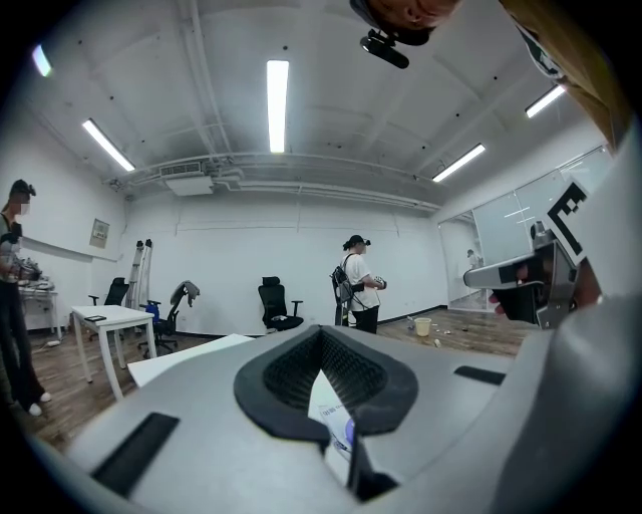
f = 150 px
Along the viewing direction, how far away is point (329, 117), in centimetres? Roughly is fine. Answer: approximately 205 cm
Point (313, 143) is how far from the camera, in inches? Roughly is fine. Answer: approximately 102 in
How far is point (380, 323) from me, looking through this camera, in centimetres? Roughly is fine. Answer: approximately 298 cm
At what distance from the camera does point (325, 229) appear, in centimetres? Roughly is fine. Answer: approximately 306 cm
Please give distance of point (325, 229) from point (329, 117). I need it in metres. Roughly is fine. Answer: approximately 2.07 m
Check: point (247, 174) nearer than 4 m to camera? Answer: yes
